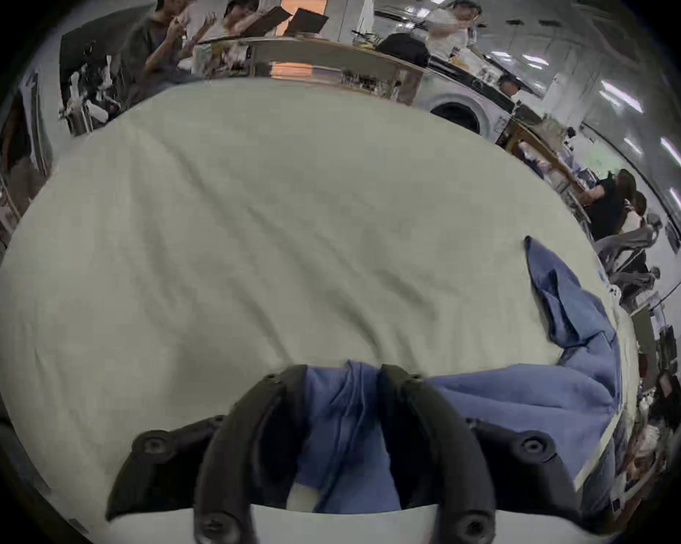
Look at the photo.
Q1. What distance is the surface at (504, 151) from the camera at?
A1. 675 mm

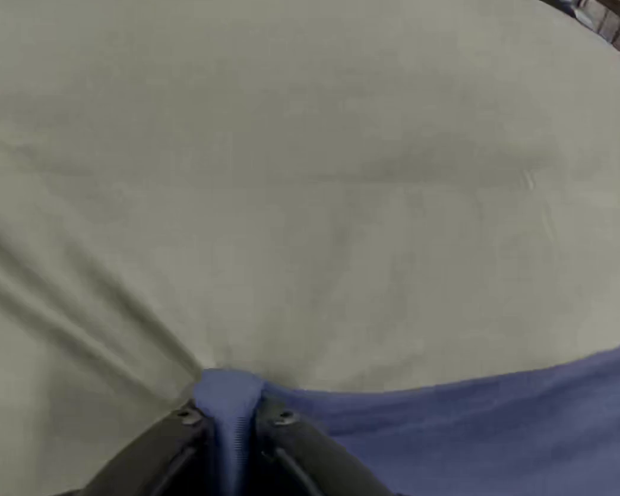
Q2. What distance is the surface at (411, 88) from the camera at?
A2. 192 mm

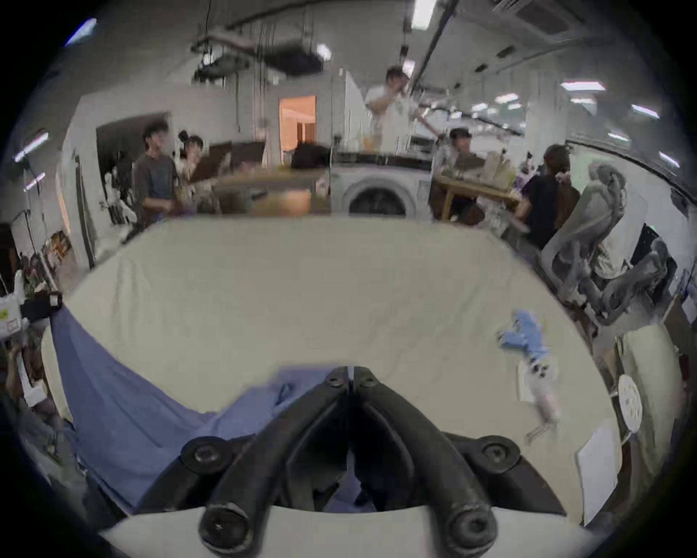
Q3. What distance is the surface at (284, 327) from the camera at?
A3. 395 mm

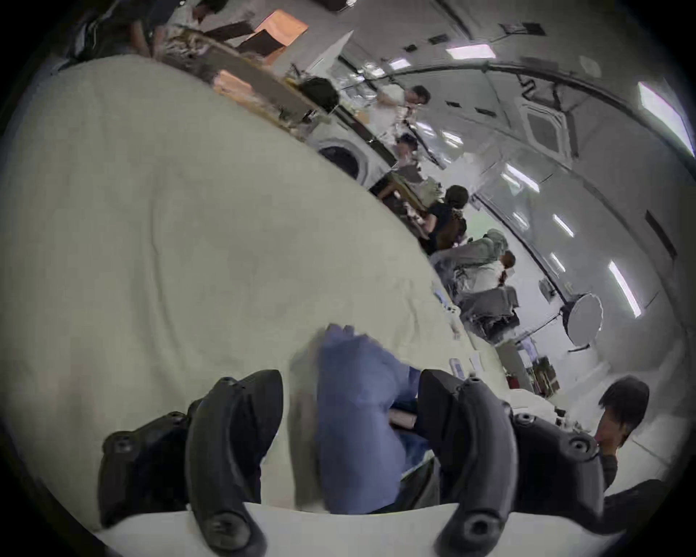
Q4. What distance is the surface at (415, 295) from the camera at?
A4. 587 mm

